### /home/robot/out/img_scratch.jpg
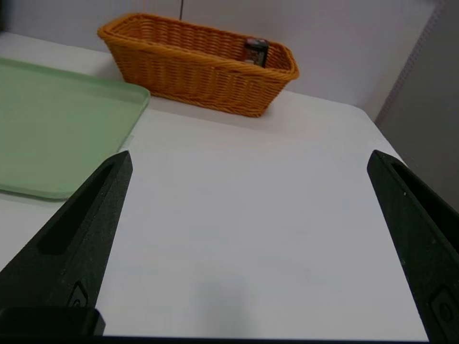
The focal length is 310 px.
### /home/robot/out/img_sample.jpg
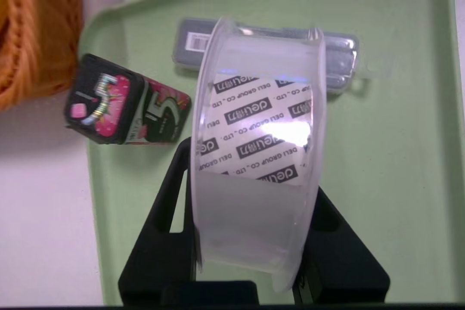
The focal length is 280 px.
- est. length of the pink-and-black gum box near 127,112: 8.1 centimetres
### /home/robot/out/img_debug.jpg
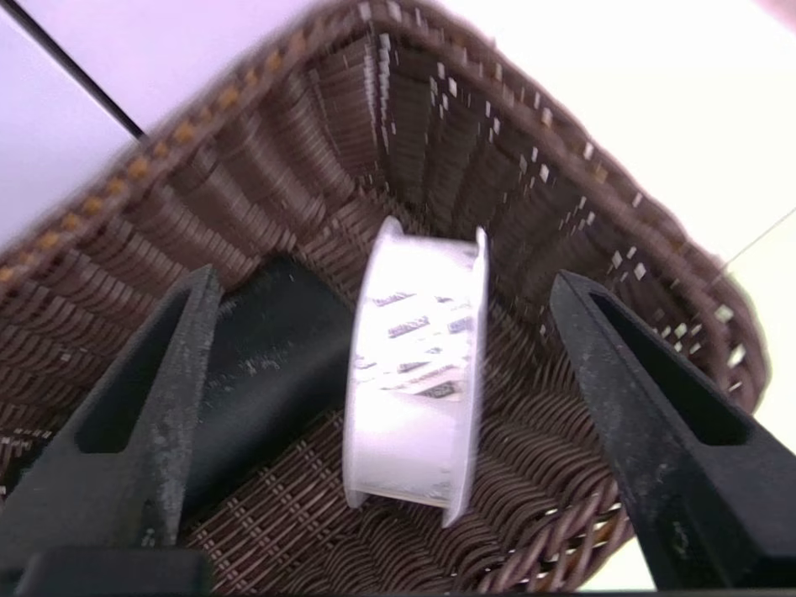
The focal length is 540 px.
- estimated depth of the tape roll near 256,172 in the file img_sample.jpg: 7.7 centimetres
